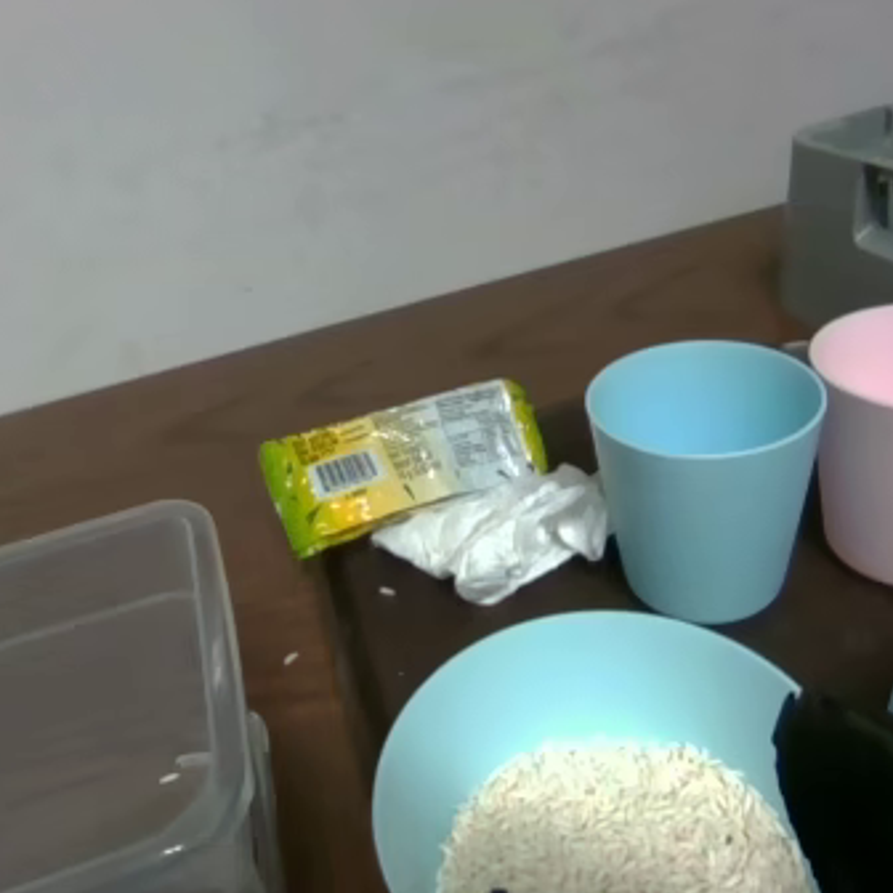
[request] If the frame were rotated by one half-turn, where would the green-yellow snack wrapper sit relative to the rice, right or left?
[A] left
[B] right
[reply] B
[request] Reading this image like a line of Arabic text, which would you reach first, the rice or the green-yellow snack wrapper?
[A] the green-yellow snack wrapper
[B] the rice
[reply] B
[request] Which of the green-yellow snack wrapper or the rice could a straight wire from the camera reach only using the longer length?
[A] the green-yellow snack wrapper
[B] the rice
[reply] A
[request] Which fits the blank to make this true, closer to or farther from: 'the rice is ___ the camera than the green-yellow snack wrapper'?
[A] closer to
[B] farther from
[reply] A
